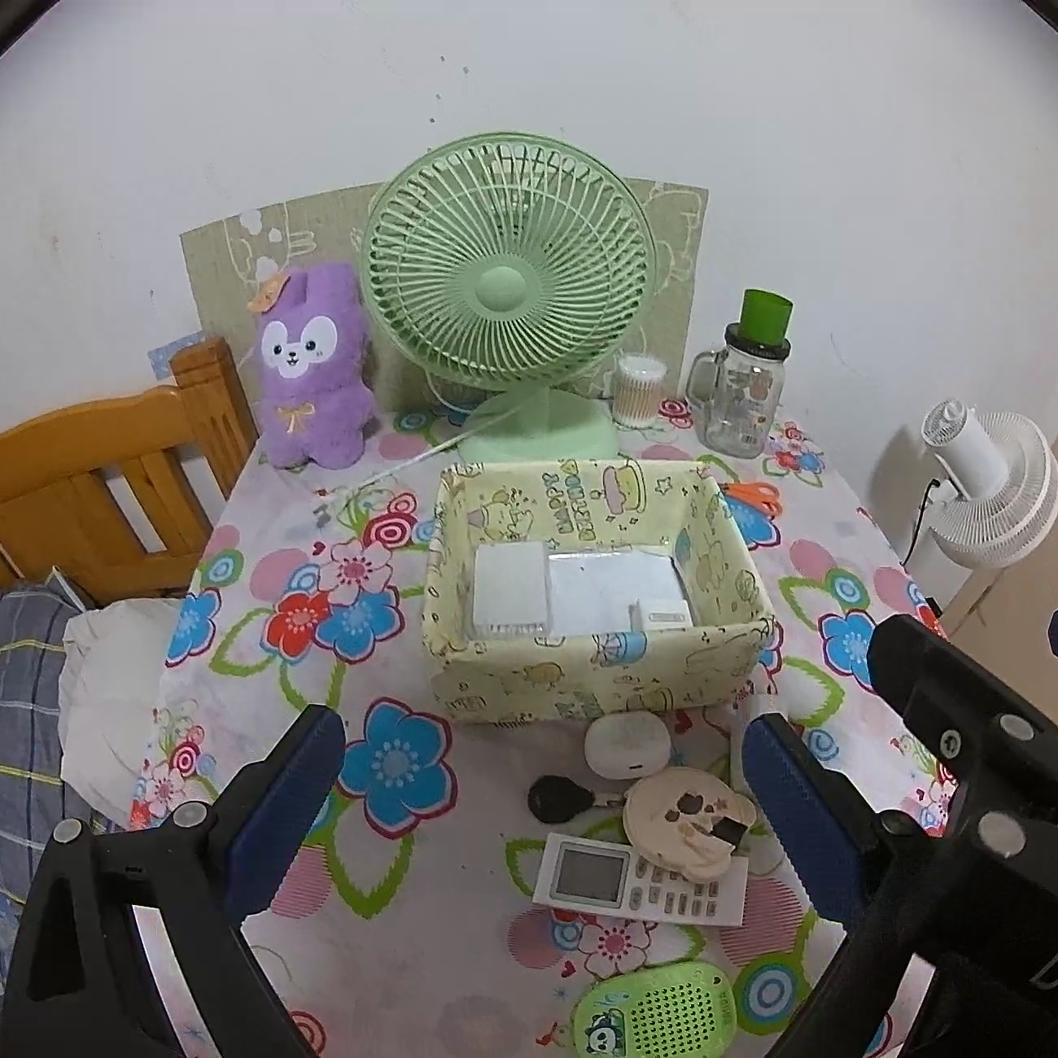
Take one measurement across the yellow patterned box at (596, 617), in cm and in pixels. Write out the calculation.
Physical size ≈ 17.7 cm
Edge pixels: (590, 460), (601, 714)
Size in pixels = √((601 - 590)² + (714 - 460)²) = 254 px
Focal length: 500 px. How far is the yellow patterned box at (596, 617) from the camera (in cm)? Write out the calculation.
Depth = focal length · physical size / size in pixels = 500 · 17.7 / 254 = 34.8 cm
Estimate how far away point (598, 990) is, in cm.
20.1
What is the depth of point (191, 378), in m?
0.454
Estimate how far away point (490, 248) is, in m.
0.278
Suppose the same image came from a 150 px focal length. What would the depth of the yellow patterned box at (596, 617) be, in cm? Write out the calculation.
Depth = focal length · physical size / size in pixels = 150 · 17.7 / 254 = 10.5 cm
